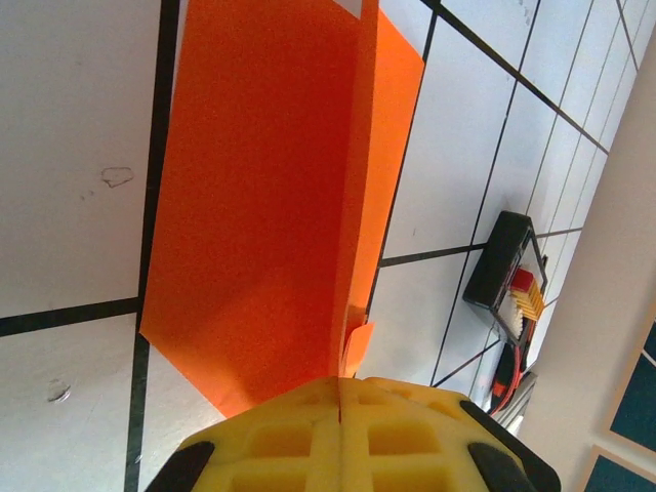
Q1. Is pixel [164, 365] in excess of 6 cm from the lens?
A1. Yes

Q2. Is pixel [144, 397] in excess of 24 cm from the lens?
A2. No

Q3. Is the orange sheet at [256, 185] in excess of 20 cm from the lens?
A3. No

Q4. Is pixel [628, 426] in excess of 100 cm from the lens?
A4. No

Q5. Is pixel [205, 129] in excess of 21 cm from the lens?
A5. No

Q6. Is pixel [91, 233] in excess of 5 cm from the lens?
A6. Yes

